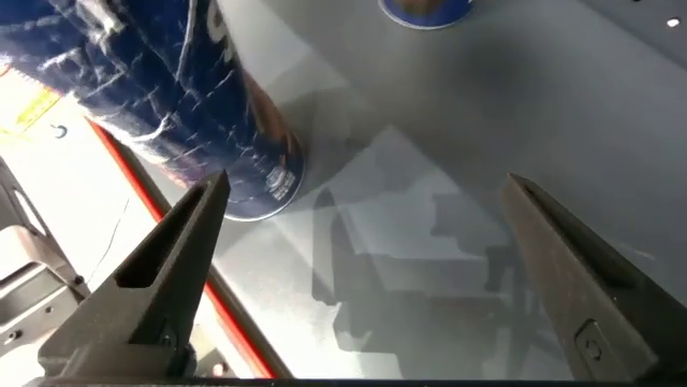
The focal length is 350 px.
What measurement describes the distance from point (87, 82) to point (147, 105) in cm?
1.4

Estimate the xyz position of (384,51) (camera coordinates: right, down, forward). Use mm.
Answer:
(30, -100, 248)

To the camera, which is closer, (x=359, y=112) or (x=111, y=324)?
(x=111, y=324)

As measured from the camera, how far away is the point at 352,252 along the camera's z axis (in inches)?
8.31

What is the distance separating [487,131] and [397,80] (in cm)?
6.9

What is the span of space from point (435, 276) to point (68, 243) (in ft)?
1.20

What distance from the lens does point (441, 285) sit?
0.661 ft

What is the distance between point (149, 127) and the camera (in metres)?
0.10

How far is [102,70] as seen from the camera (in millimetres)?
79

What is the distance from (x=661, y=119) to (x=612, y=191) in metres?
0.06

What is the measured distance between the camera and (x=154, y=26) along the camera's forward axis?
3.11 inches

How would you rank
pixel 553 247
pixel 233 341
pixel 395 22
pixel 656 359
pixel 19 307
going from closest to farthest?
pixel 656 359 → pixel 553 247 → pixel 233 341 → pixel 395 22 → pixel 19 307

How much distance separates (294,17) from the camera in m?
0.26

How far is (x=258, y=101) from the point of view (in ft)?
0.47

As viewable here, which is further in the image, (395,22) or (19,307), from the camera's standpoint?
(19,307)

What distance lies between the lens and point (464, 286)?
7.88 inches

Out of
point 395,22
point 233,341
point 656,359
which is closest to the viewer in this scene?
point 656,359

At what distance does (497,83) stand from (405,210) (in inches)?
4.19

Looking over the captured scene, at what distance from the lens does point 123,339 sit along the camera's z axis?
64mm

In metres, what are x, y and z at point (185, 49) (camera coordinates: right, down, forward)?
(-0.040, -0.036, 0.088)

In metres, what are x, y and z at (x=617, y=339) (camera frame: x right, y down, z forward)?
(0.056, 0.030, 0.070)

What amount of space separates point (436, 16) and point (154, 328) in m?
0.23

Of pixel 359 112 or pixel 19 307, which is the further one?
pixel 19 307
